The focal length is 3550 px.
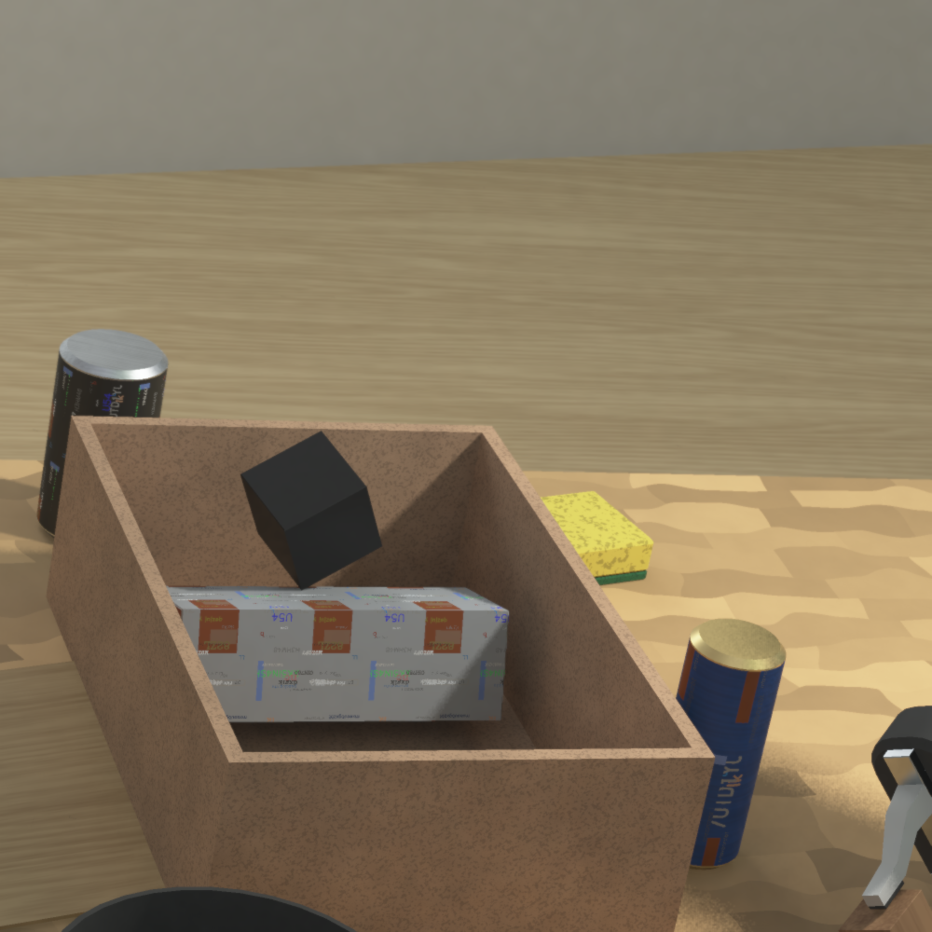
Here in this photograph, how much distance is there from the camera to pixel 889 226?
191.79 inches

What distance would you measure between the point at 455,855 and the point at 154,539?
0.378 meters

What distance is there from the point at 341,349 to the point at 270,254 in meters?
0.272

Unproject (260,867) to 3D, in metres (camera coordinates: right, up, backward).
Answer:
(-0.103, -0.200, -1.774)

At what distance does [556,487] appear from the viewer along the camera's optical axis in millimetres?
2365

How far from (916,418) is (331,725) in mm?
2359

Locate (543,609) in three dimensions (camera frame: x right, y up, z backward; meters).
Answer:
(0.045, -0.082, -2.034)

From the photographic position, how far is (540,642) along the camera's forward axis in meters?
2.038

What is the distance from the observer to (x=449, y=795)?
70.40 inches

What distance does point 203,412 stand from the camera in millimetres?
3955

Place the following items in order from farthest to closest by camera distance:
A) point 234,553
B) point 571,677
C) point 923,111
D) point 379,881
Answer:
1. point 923,111
2. point 234,553
3. point 571,677
4. point 379,881

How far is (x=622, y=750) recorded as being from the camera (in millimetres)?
1817

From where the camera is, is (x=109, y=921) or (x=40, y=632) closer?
(x=109, y=921)

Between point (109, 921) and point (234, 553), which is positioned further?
point (234, 553)

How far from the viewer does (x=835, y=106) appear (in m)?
5.089

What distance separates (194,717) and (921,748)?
0.375m

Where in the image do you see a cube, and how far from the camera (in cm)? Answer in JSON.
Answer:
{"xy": [311, 510], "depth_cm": 199.5}

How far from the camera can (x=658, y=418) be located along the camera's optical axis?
415.7 centimetres

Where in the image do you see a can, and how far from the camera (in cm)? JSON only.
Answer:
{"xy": [729, 723], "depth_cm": 191.3}
